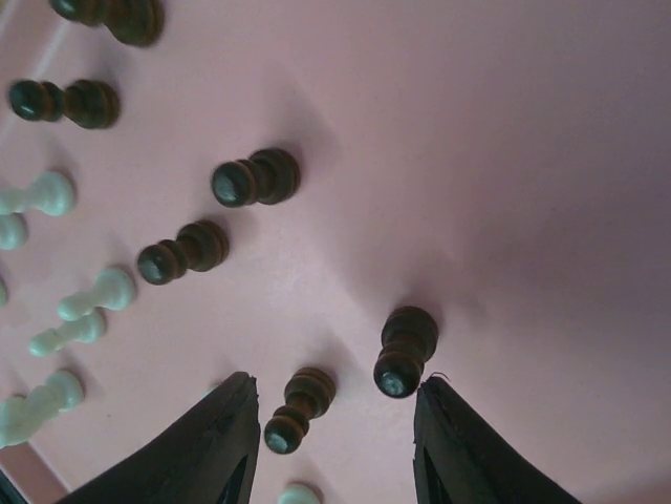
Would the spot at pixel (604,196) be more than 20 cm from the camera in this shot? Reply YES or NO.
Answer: NO
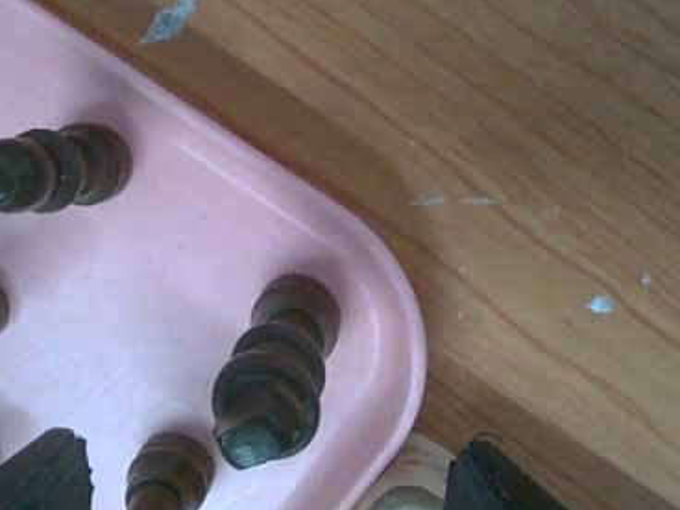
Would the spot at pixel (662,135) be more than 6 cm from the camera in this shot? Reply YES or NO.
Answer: YES
